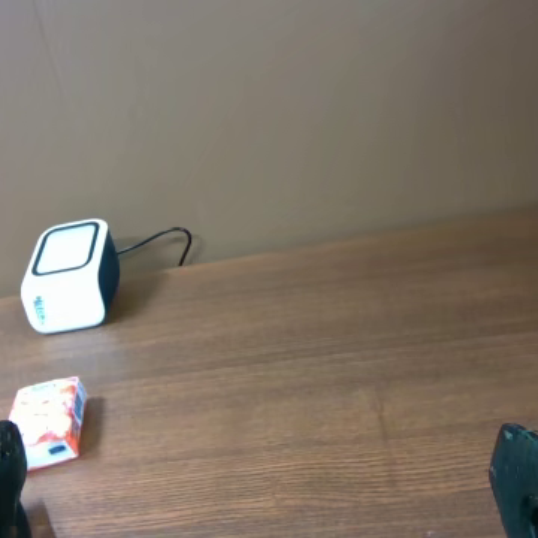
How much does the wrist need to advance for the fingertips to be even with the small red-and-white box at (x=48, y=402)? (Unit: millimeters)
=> The approach depth from the fingertips to the small red-and-white box at (x=48, y=402) is about 228 mm.
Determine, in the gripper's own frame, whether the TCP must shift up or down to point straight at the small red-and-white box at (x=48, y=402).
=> In the gripper's frame, pointing straight at the small red-and-white box at (x=48, y=402) requires the gripper to move down.
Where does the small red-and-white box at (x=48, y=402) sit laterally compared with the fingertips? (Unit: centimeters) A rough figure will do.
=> Laterally, the small red-and-white box at (x=48, y=402) lies away from the gripper tips by 17 cm to the left.
